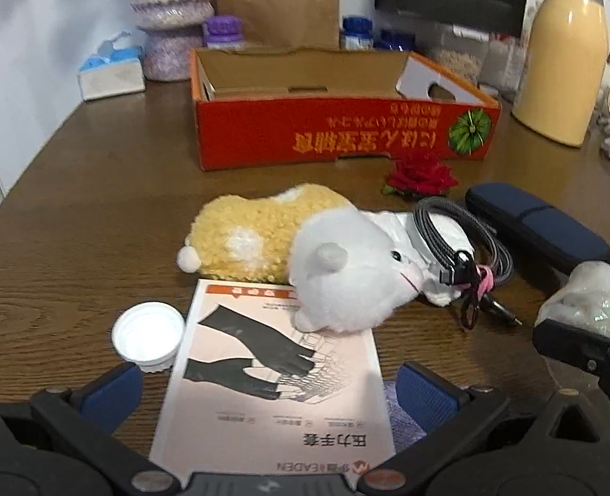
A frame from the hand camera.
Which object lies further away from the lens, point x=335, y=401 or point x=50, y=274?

Point x=50, y=274.

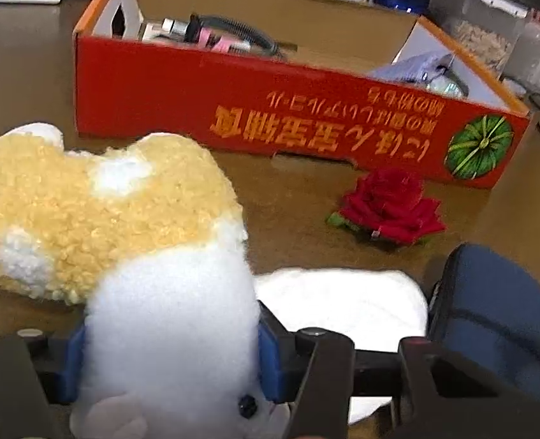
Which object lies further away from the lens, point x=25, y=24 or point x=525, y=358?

Point x=25, y=24.

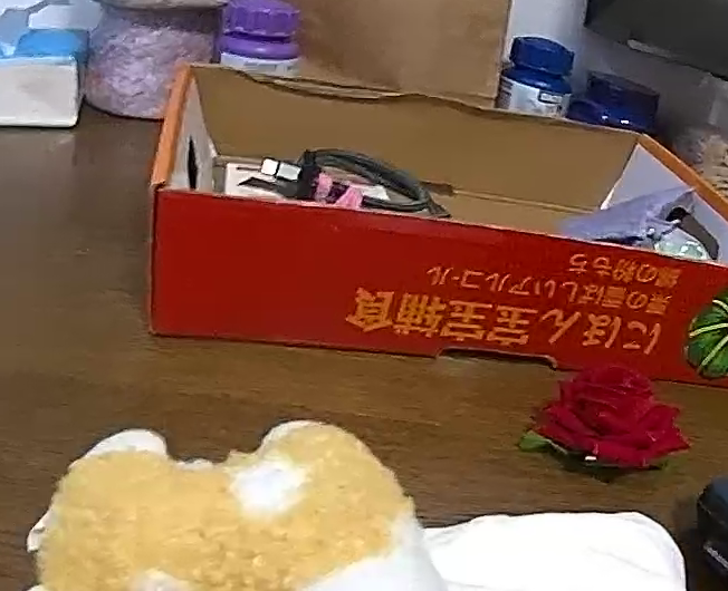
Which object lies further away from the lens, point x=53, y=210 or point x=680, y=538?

Point x=53, y=210.

